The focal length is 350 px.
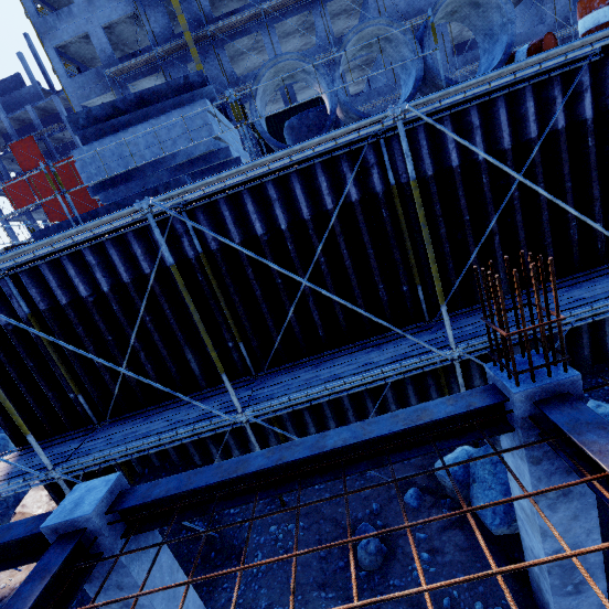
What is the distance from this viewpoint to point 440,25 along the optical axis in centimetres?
2611

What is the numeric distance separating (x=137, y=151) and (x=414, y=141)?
7.50m

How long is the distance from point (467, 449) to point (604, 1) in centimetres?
884

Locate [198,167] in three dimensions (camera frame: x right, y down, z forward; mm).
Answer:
(-2983, -3848, 10246)

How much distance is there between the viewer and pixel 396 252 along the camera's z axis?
7.23 metres

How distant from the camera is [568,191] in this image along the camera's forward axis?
679cm

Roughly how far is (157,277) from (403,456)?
6145mm

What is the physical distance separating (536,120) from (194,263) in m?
7.12

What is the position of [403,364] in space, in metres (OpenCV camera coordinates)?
(1.75, 1.07, 6.13)

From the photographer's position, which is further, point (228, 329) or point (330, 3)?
point (330, 3)

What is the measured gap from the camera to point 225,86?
27.9 m

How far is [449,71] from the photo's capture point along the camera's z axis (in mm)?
26822

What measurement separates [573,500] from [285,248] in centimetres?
594

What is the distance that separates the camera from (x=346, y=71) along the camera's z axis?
1198 inches

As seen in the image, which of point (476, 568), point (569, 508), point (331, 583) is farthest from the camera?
point (331, 583)

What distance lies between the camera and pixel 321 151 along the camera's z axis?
665cm

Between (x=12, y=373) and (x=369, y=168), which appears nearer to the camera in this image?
(x=369, y=168)

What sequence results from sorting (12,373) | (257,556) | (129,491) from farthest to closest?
(12,373) > (257,556) > (129,491)

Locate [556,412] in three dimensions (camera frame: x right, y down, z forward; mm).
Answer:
(2191, 938, 2946)

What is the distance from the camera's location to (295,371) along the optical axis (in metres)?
7.57

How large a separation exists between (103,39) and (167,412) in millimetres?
31645

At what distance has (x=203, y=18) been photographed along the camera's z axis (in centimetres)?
2537

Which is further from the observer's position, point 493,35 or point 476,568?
point 493,35
